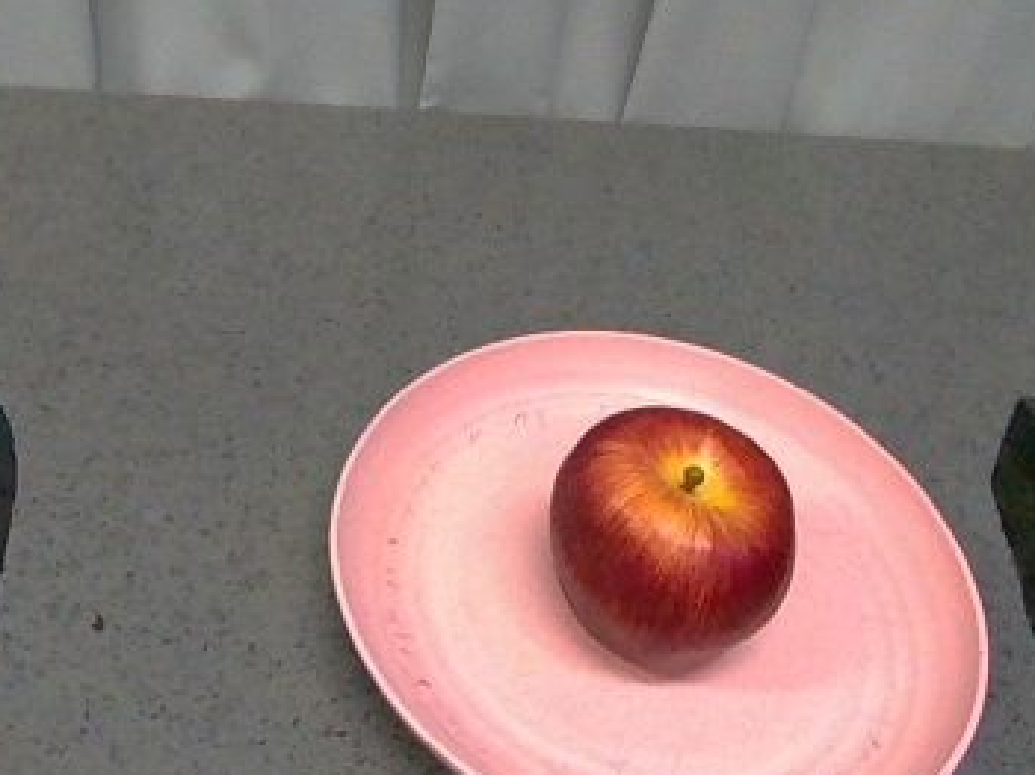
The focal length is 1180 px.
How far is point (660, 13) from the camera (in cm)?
68.0
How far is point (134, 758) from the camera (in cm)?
36.8
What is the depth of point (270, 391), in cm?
51.1
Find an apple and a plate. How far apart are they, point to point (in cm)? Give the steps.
Apple: pixel (672, 510), depth ≈ 36.9 cm
Plate: pixel (823, 732), depth ≈ 38.3 cm
Offset across the image ≈ 9.3 cm
Depth offset = 38.3 − 36.9 = 1.4 cm
Total distance = √(offset across the image² + depth offset²) = √(9.3² + 1.4²) = 9.4 cm
